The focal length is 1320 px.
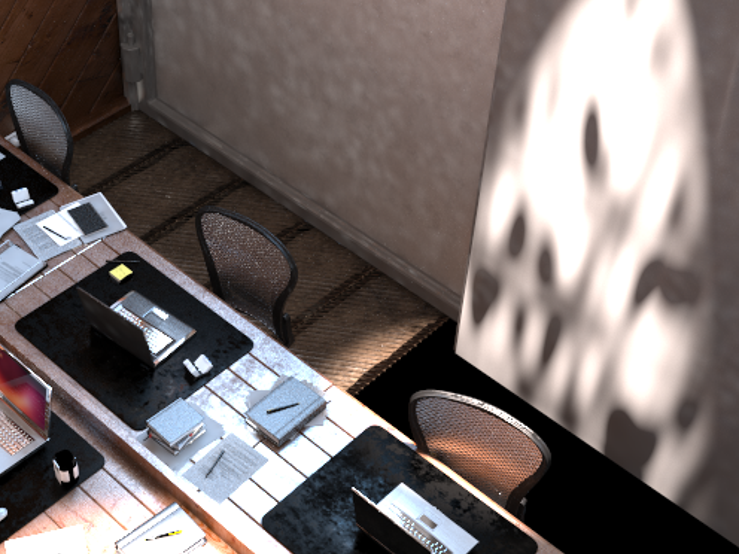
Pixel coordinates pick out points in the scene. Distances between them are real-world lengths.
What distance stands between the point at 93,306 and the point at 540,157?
1.98 metres

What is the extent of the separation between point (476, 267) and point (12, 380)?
2169 mm

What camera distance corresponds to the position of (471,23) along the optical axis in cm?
583

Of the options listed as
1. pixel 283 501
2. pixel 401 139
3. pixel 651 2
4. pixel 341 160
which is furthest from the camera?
pixel 341 160

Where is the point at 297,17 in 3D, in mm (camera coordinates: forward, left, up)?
(6637, 367, 1319)

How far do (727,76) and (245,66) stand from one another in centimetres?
319

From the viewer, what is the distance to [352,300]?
7.01 meters

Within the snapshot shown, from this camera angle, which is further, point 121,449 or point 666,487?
point 666,487

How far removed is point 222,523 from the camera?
4.99 meters

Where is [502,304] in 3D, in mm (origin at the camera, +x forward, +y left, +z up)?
(6163, -612, -124)

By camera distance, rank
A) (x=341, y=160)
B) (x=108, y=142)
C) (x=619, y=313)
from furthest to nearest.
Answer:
(x=108, y=142) > (x=341, y=160) > (x=619, y=313)

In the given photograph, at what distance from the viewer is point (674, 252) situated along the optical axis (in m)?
5.27

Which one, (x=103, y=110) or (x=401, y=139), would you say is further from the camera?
(x=103, y=110)

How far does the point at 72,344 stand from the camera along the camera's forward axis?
5673 millimetres

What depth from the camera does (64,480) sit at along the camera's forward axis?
5122 mm

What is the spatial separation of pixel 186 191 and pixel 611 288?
9.45ft

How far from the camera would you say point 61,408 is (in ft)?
17.8

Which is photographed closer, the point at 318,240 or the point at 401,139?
the point at 401,139

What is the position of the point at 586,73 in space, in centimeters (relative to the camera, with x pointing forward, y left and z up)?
(509, -83, 78)

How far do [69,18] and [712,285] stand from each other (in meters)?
3.96

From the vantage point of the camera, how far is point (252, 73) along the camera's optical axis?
7.15 metres

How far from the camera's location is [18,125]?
261 inches

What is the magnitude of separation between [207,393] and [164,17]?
280 cm
